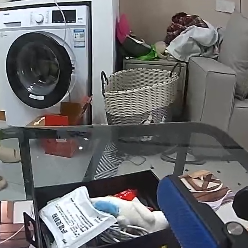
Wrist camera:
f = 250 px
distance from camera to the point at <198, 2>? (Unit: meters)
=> About 1.759 m.
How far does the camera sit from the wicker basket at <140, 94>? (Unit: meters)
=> About 1.223 m.
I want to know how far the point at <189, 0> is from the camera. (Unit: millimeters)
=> About 1759 mm.
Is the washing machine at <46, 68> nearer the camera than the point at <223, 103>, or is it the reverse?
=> The point at <223, 103>.
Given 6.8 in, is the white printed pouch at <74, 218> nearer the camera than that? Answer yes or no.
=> No.
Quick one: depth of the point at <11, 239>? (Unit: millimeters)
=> About 286 mm.
